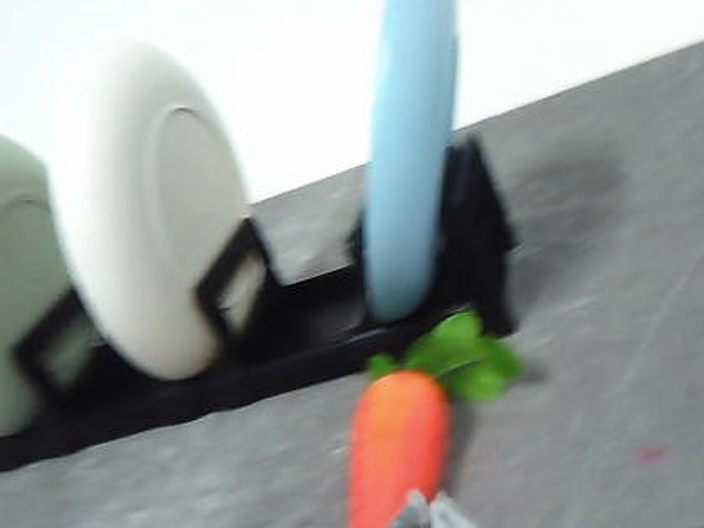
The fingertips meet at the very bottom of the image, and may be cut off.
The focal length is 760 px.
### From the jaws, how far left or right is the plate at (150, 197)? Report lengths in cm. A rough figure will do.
That's 14 cm to the left.

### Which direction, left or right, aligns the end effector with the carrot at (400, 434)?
For the carrot at (400, 434), it's left.

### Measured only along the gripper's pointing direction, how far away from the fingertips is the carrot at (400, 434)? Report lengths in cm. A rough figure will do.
Around 17 cm forward.

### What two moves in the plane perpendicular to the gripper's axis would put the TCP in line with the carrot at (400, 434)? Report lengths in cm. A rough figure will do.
It's 1 cm to the left and 7 cm down.

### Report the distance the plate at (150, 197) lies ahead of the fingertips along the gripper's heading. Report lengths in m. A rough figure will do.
0.27 m or so.

